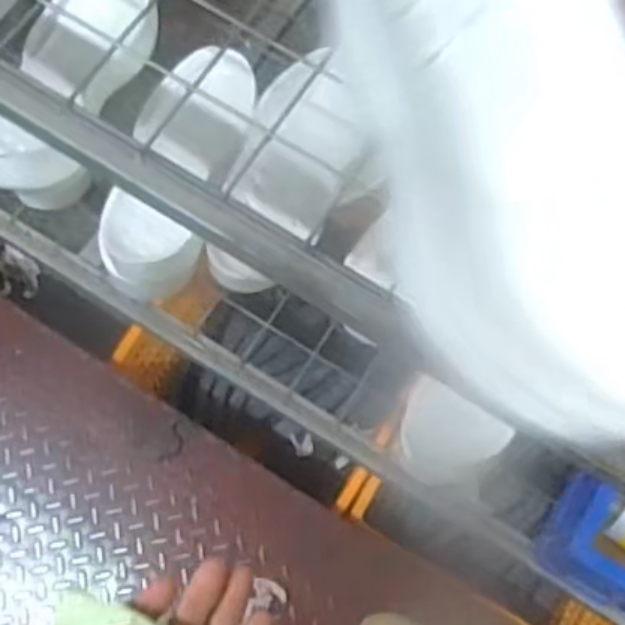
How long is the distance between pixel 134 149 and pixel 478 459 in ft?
1.742

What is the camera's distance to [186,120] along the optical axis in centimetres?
98.0

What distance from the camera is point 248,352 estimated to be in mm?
1014

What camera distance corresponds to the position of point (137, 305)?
3.331 feet

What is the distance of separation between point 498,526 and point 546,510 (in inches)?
2.24

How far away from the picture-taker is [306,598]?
1.250 metres

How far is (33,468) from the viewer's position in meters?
1.281

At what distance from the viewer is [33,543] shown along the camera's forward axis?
1.252 meters

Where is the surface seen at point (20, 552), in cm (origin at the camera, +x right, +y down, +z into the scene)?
(-41.9, 34.5, 124.5)

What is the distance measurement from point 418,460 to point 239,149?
40.1 centimetres

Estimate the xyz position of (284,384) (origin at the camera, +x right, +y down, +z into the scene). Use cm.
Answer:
(-3.4, 8.5, 101.4)

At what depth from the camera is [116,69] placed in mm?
1031

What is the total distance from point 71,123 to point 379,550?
853mm

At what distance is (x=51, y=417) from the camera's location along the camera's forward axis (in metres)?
1.295

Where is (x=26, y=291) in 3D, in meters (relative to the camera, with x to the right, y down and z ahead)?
(-0.581, -0.040, 1.781)

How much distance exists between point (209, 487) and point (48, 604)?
0.275 metres

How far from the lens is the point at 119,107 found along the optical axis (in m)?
1.046
